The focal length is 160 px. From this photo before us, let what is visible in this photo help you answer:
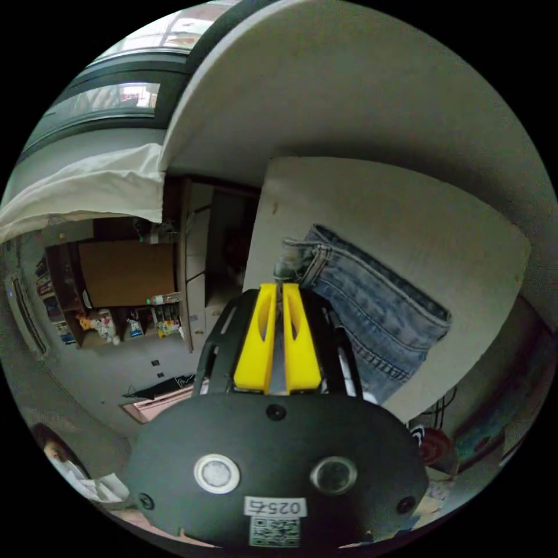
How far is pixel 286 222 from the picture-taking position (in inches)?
10.70

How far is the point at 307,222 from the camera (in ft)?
0.789

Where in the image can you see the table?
[418,215]
